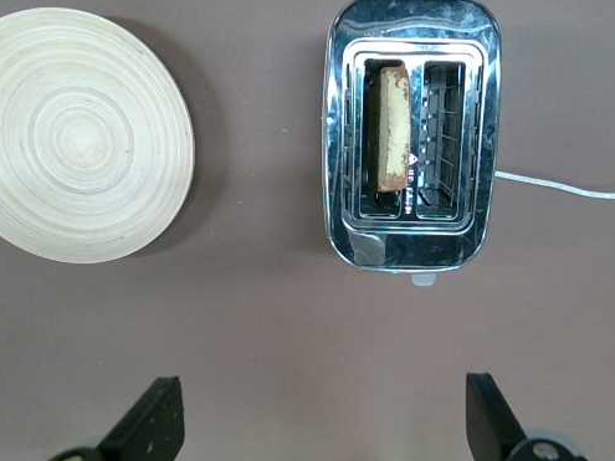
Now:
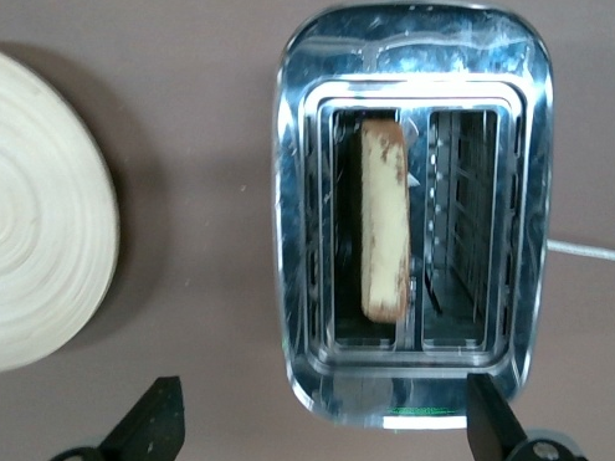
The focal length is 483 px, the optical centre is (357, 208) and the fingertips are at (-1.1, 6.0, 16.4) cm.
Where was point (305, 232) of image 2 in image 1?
[343, 138]
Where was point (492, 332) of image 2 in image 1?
[462, 208]
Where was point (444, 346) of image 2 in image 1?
[431, 217]
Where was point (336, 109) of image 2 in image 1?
[365, 59]
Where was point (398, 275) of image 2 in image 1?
[403, 153]
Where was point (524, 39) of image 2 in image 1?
[483, 17]
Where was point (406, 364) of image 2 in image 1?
[406, 225]
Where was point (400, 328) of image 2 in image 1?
[402, 204]
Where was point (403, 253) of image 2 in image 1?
[406, 140]
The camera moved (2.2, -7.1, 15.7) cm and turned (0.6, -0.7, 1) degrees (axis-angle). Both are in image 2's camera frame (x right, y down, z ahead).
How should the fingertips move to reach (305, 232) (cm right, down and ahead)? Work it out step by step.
Same point in image 1: (343, 138)
Lens distortion: small
Without the rotation = (343, 138) rotated by (-0.6, 0.7, -1) degrees = (348, 143)
Parallax in y = 143 - 232 = -89 px
Pixels from centre = 143 - 208 = -65 px
Depth = (focal length · move down - pixels from centre · move ahead) / parallax = (483 · (-7.1) - (-65) · 15.7) / (-89) = (-3429.3 - (-1020.5)) / (-89) = -2408.8 / (-89) = 27.1 cm
Right of the camera = (x - centre x) · depth / focal length = (305 - 357) · 27.1 / 483 = -2.9 cm
Down from the camera = (y - centre y) · depth / focal length = (232 - 208) · 27.1 / 483 = 1.3 cm
Offset = (right, down, depth) - fingertips = (-2.9, 1.3, 27.1) - (-1.1, 6.0, 16.4) = (-1.8, -4.7, 10.7) cm
Would closing now pinch that exact spot? no
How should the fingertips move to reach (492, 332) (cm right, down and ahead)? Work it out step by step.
Same point in image 1: (462, 208)
Lens distortion: small
Without the rotation = (462, 208) rotated by (-0.6, 0.7, -1) degrees = (468, 211)
Parallax in y = 211 - 332 = -121 px
Pixels from centre = 211 - 208 = 3 px
Depth = (focal length · move down - pixels from centre · move ahead) / parallax = (483 · (-7.1) - 3 · 15.7) / (-121) = (-3429.3 - 47.1) / (-121) = -3476.4 / (-121) = 28.7 cm
Right of the camera = (x - centre x) · depth / focal length = (492 - 357) · 28.7 / 483 = 8.0 cm
Down from the camera = (y - centre y) · depth / focal length = (332 - 208) · 28.7 / 483 = 7.4 cm
Offset = (right, down, depth) - fingertips = (8.0, 7.4, 28.7) - (-1.1, 6.0, 16.4) = (9.1, 1.4, 12.3) cm
Would closing now pinch that exact spot? no
